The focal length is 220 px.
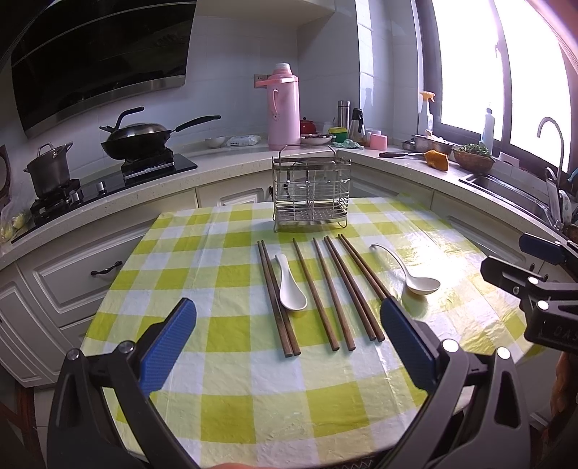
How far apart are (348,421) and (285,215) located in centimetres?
38.4

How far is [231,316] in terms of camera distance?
0.285 meters

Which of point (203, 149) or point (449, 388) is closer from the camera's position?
point (449, 388)

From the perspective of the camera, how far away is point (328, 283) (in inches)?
13.14

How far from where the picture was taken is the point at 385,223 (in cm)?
50.6

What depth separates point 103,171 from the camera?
0.810 meters

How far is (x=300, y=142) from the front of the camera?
0.863m

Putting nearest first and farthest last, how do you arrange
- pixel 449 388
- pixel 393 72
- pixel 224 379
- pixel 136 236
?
pixel 449 388 → pixel 224 379 → pixel 136 236 → pixel 393 72

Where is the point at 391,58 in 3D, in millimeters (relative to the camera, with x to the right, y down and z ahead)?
(617, -1067, 898)

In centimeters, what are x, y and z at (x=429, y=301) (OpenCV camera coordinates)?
(22.2, 10.1, 28.7)

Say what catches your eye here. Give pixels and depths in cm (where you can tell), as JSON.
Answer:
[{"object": "small white spoon", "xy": [291, 288], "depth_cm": 32.0}, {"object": "round table", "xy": [253, 404], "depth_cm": 18.1}, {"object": "larger white ladle spoon", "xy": [414, 281], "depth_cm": 32.5}, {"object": "wire utensil rack", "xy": [311, 189]}]

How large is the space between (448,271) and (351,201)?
0.350 meters

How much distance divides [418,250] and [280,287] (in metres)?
0.295

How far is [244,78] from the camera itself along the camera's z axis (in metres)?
1.026

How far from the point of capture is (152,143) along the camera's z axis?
2.120 ft

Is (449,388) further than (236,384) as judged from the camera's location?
No

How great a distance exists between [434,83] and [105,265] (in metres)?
1.820

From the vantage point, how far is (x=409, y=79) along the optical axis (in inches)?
35.54
